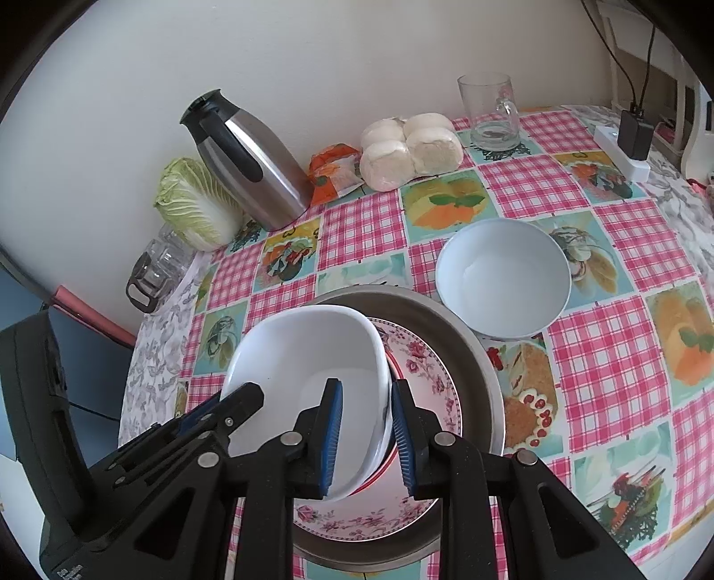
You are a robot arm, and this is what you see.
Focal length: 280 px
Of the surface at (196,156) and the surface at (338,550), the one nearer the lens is the surface at (338,550).
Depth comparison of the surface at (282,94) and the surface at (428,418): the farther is the surface at (282,94).
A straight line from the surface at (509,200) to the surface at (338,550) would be 15.4 inches long.
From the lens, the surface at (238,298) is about 16.4 inches away.
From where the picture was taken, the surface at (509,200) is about 11.0 inches away.
